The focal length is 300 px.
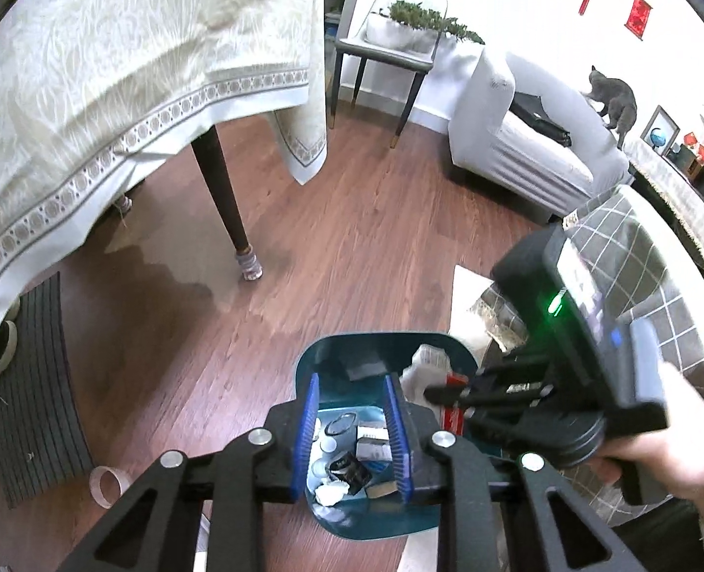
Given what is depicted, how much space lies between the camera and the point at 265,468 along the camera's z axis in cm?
7.0

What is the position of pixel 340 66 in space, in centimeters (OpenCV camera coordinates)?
(-4.8, -95.9, 105.7)

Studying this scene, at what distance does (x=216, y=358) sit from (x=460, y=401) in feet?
1.701

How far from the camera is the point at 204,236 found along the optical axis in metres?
0.743

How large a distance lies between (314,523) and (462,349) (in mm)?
404

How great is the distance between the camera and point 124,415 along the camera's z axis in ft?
1.423

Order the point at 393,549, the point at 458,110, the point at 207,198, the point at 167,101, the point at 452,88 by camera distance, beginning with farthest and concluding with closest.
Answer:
the point at 452,88
the point at 458,110
the point at 207,198
the point at 393,549
the point at 167,101

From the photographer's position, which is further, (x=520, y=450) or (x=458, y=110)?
(x=458, y=110)

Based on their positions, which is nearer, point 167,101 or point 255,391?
point 167,101

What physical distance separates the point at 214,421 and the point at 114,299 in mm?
407

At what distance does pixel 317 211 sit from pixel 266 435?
84.8 cm

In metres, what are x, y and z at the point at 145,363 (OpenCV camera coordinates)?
(-0.438, 0.157, 0.511)

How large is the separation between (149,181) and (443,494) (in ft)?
3.784

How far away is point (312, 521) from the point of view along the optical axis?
0.411 metres

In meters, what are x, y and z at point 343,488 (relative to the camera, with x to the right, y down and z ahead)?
(-0.014, 0.339, 0.424)

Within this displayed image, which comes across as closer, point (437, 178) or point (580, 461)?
point (580, 461)

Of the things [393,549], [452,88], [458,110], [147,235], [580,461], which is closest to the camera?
[580,461]

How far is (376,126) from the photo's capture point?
1383 millimetres

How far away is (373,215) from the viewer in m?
0.924

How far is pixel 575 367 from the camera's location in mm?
101

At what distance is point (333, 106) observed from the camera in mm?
1202

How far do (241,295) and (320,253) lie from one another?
237 mm

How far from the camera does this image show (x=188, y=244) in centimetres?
71.7
